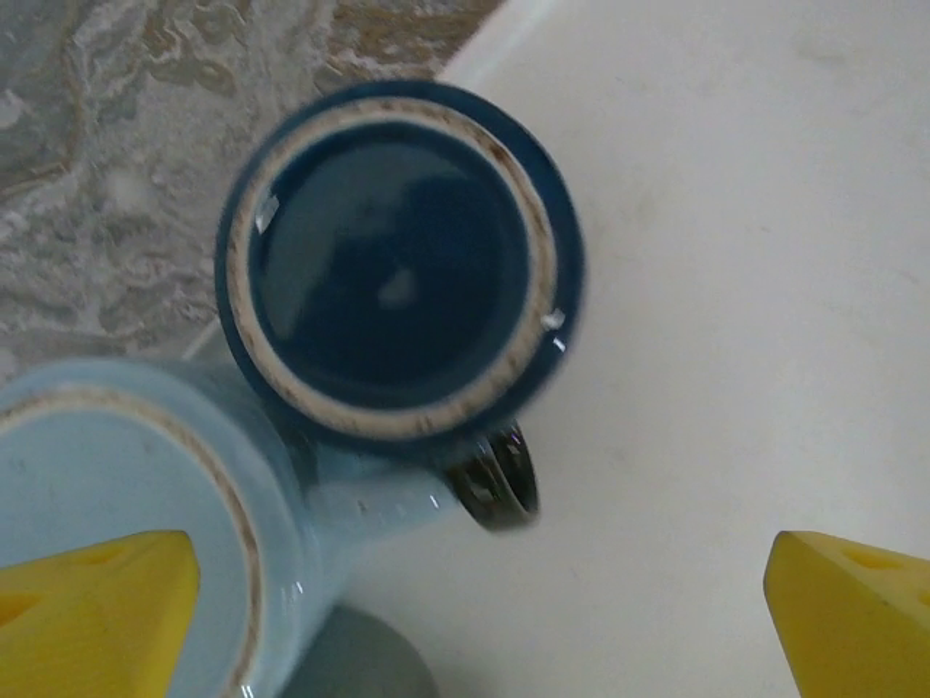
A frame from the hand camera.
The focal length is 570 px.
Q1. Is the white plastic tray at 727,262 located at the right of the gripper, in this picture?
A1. Yep.

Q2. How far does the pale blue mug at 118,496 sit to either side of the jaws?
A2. Left 8.5 centimeters.

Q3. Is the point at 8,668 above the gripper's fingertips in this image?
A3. Nope.

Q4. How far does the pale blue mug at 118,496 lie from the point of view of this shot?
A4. 13.2 centimeters.

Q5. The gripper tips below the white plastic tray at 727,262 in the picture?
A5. Yep.

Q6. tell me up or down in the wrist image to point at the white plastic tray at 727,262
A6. Up.

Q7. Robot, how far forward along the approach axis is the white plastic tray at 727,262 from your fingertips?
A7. 11.4 centimeters.

